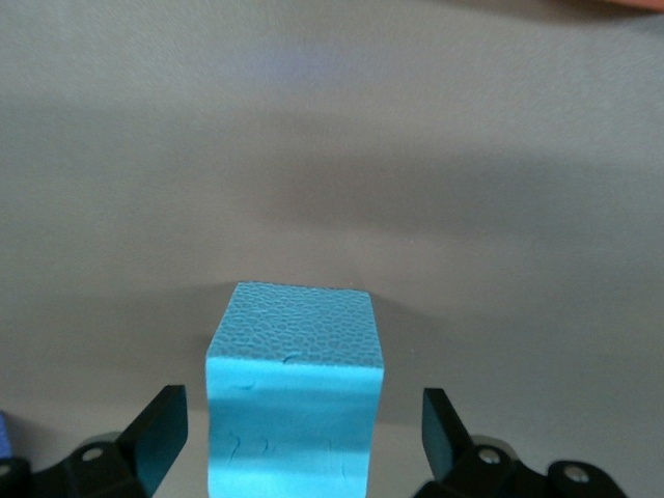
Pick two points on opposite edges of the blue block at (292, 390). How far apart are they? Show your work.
True size: about 5.6 cm
Edge pixels: (208, 390), (380, 390)
Apparent size = 380 - 208 = 172 px
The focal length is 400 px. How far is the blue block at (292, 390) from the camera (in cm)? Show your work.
Distance from the camera = focal length * true size / apparent size = 400 * 5.6 / 172 = 13.0 cm
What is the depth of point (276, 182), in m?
0.165
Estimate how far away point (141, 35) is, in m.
0.145
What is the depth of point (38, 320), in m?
0.184
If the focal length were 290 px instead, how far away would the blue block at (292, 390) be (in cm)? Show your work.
Distance from the camera = focal length * true size / apparent size = 290 * 5.6 / 172 = 9.4 cm
